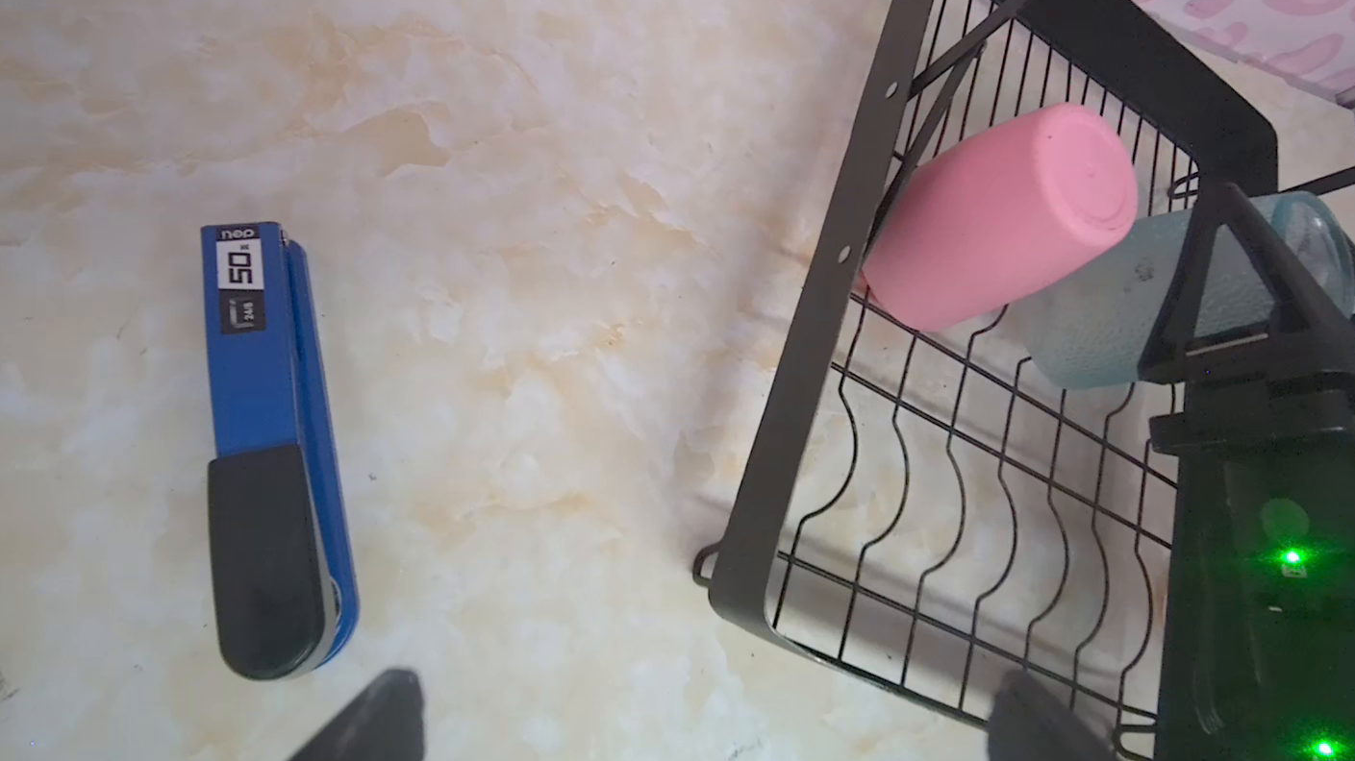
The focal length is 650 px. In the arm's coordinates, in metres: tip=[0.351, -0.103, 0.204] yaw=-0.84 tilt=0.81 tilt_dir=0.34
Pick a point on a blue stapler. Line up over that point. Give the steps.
Blue stapler: pixel (284, 582)
Going straight down, the gripper lands at: (514, 597)
Gap right in the image ≈ -0.076 m
Gap up in the image ≈ 0.011 m
Image right, in the arm's axes = (cos(yaw), sin(yaw)) = (cos(-0.84), sin(-0.84)) = (0.667, -0.745)
Image up, in the arm's axes = (-sin(yaw), cos(yaw)) = (0.745, 0.667)
Move = gap right × image right + gap up × image up = -0.076 × (0.667, -0.745) + 0.011 × (0.745, 0.667) = (-0.042, 0.064) m
New position = tip + move = (0.351, -0.103) + (-0.042, 0.064) = (0.309, -0.039) m
Distance to move = √((-0.042)² + 0.064²) = 0.077 m
Already lined up (within 0.02 m)? 0.077 ≥ 0.02, so no
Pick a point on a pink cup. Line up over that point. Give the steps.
Pink cup: pixel (1021, 202)
Going straight down, the gripper lands at: (514, 597)
Gap right in the image ≈ 0.170 m
Gap up in the image ≈ 0.143 m
Image right, in the arm's axes = (cos(yaw), sin(yaw)) = (cos(-0.84), sin(-0.84)) = (0.667, -0.745)
Image up, in the arm's axes = (-sin(yaw), cos(yaw)) = (0.745, 0.667)
Move = gap right × image right + gap up × image up = 0.170 × (0.667, -0.745) + 0.143 × (0.745, 0.667) = (0.220, -0.031) m
New position = tip + move = (0.351, -0.103) + (0.220, -0.031) = (0.571, -0.134) m
Distance to move = √(0.220² + (-0.031)²) = 0.222 m
Already lined up (within 0.02 m)? 0.222 ≥ 0.02, so no
